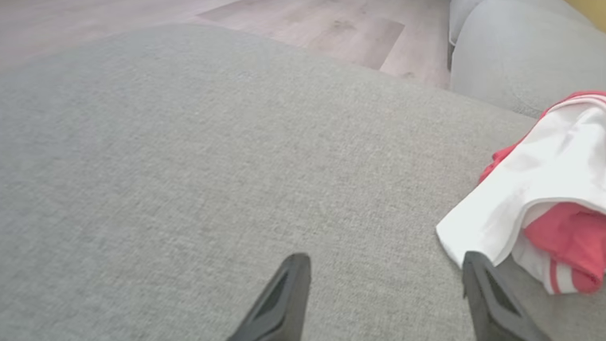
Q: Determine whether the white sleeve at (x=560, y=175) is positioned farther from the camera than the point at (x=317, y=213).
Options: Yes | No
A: No
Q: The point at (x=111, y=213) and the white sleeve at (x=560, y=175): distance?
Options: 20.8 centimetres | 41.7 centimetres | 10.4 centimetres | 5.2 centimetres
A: 20.8 centimetres
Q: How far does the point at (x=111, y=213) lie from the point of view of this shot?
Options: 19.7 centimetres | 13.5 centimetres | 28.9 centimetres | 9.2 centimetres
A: 19.7 centimetres
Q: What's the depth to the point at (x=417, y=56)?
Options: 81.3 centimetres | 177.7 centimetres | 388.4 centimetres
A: 177.7 centimetres
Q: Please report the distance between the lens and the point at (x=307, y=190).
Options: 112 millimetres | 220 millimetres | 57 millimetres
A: 220 millimetres
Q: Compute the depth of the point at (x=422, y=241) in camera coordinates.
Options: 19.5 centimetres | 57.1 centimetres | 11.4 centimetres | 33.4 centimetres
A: 19.5 centimetres
